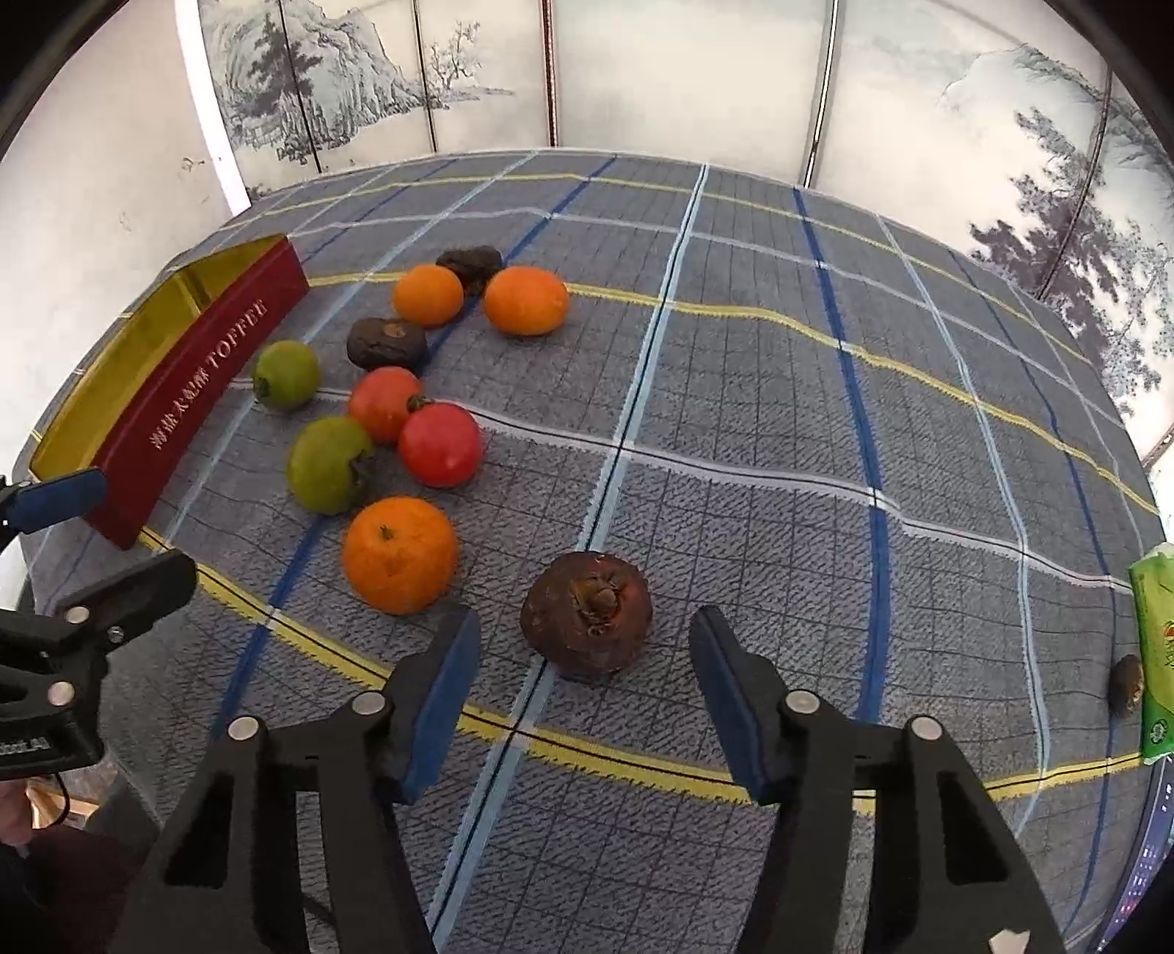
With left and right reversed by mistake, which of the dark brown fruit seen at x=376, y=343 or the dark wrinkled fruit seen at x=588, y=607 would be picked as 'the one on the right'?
The dark brown fruit.

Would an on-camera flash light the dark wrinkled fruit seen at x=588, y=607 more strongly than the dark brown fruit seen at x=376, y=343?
Yes.

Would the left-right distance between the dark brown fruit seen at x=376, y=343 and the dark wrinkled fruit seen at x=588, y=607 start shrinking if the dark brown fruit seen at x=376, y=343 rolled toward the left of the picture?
No.

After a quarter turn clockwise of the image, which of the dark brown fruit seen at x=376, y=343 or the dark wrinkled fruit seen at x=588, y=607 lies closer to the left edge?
The dark wrinkled fruit.

